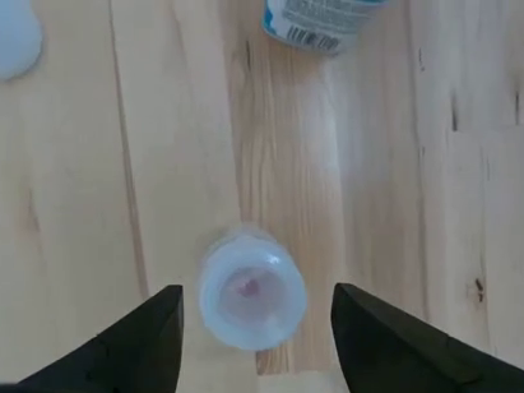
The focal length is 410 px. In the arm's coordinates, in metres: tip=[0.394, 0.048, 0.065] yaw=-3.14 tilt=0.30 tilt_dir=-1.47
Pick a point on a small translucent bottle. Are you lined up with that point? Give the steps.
Small translucent bottle: at (250, 287)
Going straight down, the gripper lands at: (256, 292)
Gap right in the image ≈ -0.002 m
Gap up in the image ≈ 0.001 m
Image right, in the arm's axes = (cos(yaw), sin(yaw)) = (cos(-3.14), sin(-3.14)) = (-1.000, -0.002)
Image up, in the arm's axes = (-sin(yaw), cos(yaw)) = (0.002, -1.000)
Move = gap right · image right + gap up · image up = -0.002 · (-1.000, -0.002) + 0.001 · (0.002, -1.000) = (0.002, -0.001) m
New position = tip + move = (0.394, 0.048) + (0.002, -0.001) = (0.396, 0.047) m
Length of the move = √(0.002² + (-0.001)²) = 0.002 m
Lined up (within 0.02 m)? 0.002 < 0.02, so yes
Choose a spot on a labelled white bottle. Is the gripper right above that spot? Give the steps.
Labelled white bottle: at (324, 19)
Going straight down, the gripper lands at: (256, 292)
Gap right in the image ≈ 0.023 m
Gap up in the image ≈ 0.086 m
Image right, in the arm's axes = (cos(yaw), sin(yaw)) = (cos(-3.14), sin(-3.14)) = (-1.000, -0.002)
Image up, in the arm's axes = (-sin(yaw), cos(yaw)) = (0.002, -1.000)
Move = gap right · image right + gap up · image up = 0.023 · (-1.000, -0.002) + 0.086 · (0.002, -1.000) = (-0.023, -0.086) m
New position = tip + move = (0.394, 0.048) + (-0.023, -0.086) = (0.371, -0.038) m
Length of the move = √((-0.023)² + (-0.086)²) = 0.089 m
Lined up (within 0.02 m)? 0.089 ≥ 0.02, so no
